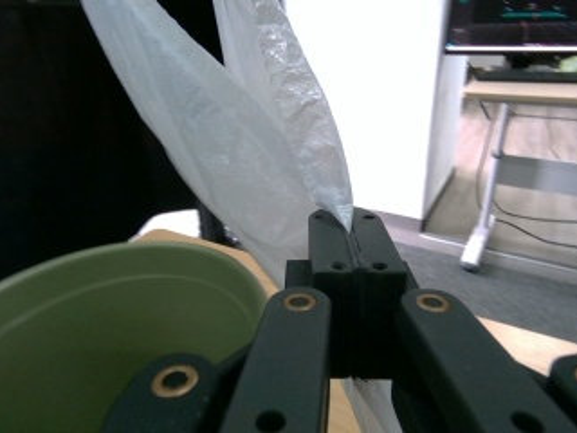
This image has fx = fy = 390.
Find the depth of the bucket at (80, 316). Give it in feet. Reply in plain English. About 1.1 feet.
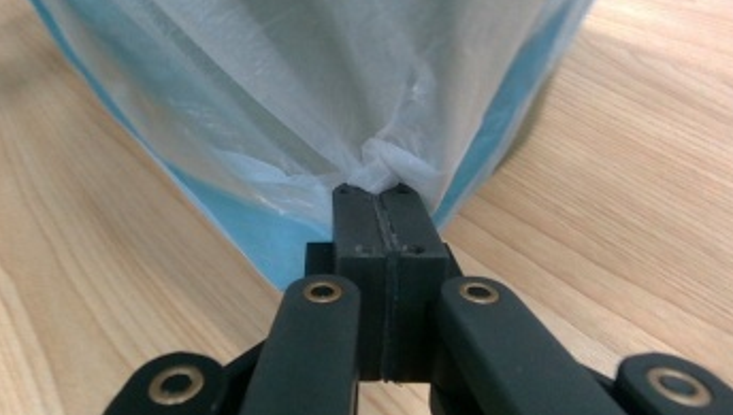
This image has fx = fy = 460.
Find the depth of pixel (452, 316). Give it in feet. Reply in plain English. About 0.2 feet.
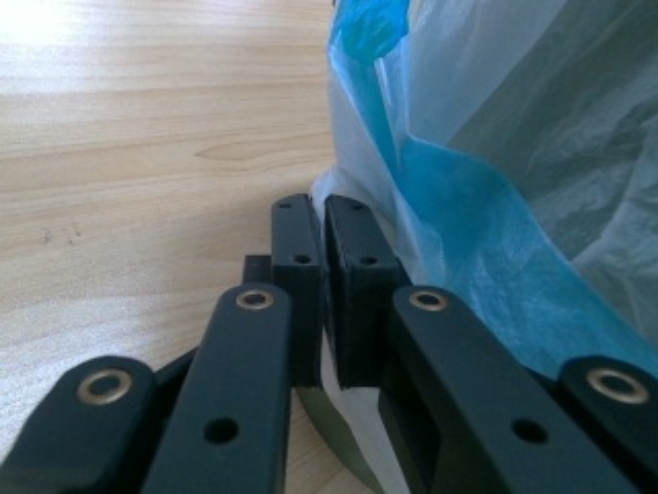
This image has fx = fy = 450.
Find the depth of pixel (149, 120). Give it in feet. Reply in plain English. About 0.7 feet.
